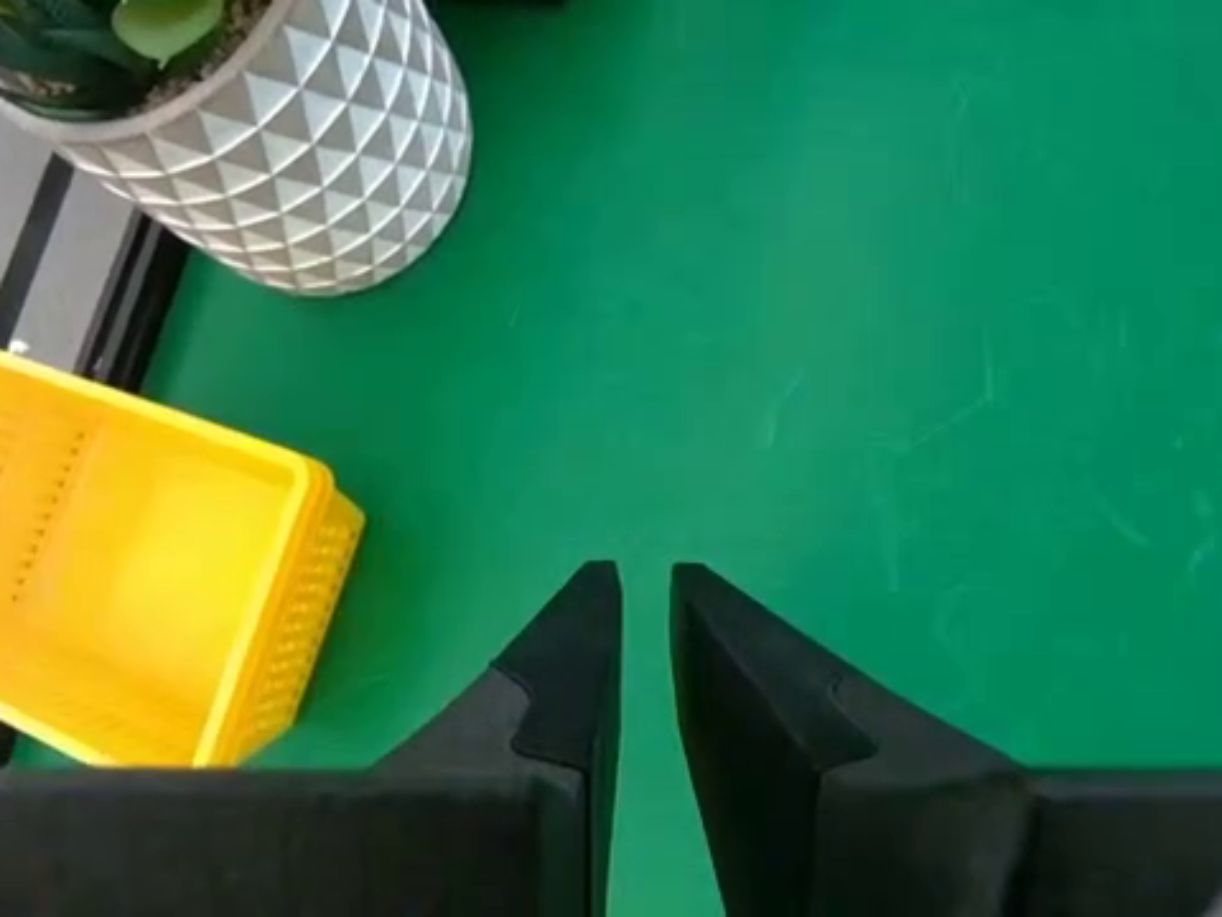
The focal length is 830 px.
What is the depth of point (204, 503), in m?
0.336
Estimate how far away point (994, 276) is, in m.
0.287
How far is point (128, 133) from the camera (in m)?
0.230
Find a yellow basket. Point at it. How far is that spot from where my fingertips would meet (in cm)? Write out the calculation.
Where the fingertips would meet: at (646, 610), depth ≈ 11.0 cm
Yellow basket: at (105, 599), depth ≈ 33.4 cm
Ahead = object depth - fingertip depth = 33.4 - 11.0 = 22.4 cm
Right of the fingertips ≈ -20.0 cm
Down from the fingertips ≈ 3.6 cm
Total distance = sqrt(ahead^2 + right^2 + down^2) = sqrt(22.4^2 + (-20.0)^2 + 3.6^2) = 30.2 cm
